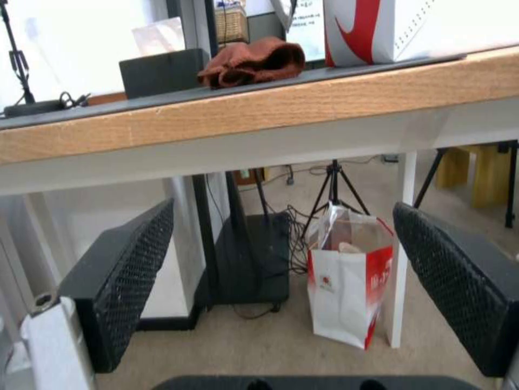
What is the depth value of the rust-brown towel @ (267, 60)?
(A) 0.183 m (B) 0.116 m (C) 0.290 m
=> (C)
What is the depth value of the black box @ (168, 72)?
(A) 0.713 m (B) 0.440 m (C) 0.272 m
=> (A)
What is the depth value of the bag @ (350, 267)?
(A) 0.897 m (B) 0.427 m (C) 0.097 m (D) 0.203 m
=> (A)
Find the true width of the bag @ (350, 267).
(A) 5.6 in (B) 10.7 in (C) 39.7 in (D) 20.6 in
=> (B)
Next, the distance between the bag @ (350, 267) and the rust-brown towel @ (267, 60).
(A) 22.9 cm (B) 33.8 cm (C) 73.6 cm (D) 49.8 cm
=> (C)
